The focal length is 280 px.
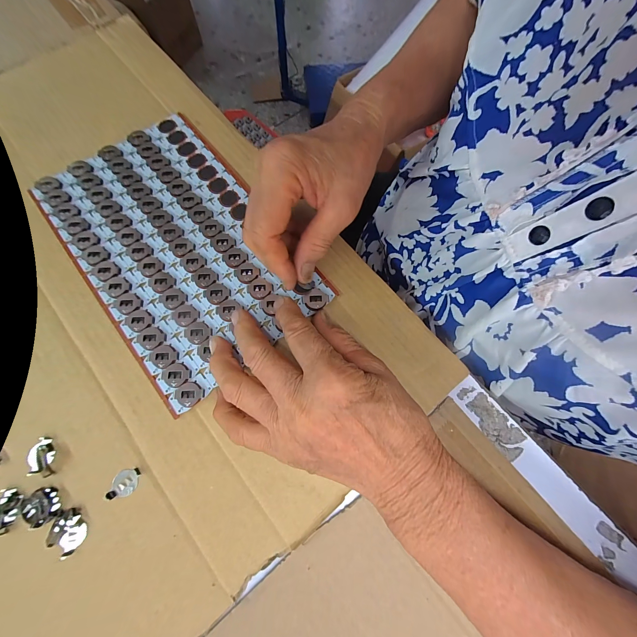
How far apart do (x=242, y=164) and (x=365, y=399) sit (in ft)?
0.811

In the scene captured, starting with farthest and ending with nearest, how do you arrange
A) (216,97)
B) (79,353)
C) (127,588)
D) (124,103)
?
(216,97) > (124,103) > (79,353) > (127,588)

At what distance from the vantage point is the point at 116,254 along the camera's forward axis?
234mm

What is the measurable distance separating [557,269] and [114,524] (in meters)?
0.324

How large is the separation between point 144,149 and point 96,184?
55mm

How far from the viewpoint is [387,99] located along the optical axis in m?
0.199

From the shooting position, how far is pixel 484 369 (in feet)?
0.731

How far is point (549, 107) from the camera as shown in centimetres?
16.0

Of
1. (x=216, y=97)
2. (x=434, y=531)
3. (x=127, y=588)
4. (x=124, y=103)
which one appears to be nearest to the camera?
(x=434, y=531)

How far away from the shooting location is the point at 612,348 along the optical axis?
0.499 feet

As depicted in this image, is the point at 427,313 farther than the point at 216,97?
No

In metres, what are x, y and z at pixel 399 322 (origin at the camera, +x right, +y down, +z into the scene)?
(0.067, 0.003, 0.227)

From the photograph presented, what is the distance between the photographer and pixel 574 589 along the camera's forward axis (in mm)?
137

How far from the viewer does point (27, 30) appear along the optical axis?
12.06 inches

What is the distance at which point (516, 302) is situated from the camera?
0.618 feet

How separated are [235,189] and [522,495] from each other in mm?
334

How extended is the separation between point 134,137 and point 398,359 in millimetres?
322

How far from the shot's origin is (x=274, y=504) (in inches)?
7.51

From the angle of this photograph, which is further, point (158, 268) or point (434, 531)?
point (158, 268)

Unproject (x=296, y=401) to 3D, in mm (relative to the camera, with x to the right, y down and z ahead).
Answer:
(-12, 46, 152)

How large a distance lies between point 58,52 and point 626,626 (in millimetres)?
638

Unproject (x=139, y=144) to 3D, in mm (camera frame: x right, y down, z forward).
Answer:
(-171, -167, 264)
